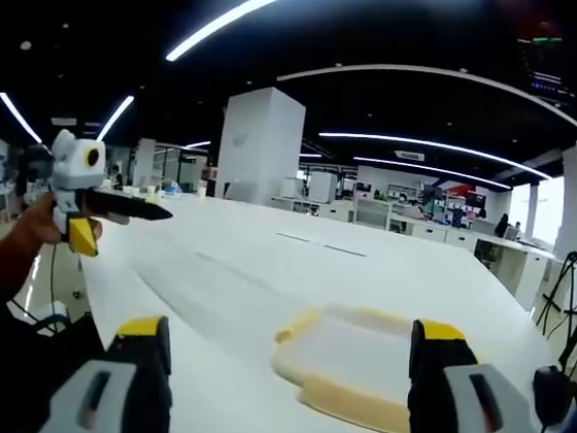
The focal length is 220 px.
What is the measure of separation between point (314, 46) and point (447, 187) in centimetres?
514.6

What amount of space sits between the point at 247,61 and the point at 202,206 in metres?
2.633

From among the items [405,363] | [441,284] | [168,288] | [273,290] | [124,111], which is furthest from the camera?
[124,111]

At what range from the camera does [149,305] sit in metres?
0.211

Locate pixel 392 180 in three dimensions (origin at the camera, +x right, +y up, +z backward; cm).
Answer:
(285.0, 100.7, -548.2)

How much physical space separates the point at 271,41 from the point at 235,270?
2.894 metres

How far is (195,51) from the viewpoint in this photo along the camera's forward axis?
2.207 meters

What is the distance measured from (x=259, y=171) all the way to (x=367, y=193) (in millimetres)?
3270

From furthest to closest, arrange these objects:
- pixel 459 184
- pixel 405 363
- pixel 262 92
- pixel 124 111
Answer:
pixel 459 184, pixel 124 111, pixel 262 92, pixel 405 363

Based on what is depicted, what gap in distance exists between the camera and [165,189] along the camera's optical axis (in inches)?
67.10

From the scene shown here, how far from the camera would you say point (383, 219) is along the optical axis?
2.266 metres

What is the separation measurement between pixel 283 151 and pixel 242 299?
3511 millimetres

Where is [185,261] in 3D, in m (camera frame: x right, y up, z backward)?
(-0.192, -0.082, -0.370)

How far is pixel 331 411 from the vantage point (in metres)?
0.109

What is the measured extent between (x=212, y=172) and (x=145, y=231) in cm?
378.5

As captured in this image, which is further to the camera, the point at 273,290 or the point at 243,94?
the point at 243,94

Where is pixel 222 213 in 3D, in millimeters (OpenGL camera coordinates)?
(-307, 14, -976)

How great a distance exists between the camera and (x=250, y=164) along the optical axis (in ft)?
10.828

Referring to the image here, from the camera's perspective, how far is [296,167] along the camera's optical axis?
3933mm

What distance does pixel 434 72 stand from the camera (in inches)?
70.45

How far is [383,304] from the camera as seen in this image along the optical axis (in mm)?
292

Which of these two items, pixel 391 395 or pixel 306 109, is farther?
pixel 306 109

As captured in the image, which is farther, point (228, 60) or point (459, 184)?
point (459, 184)
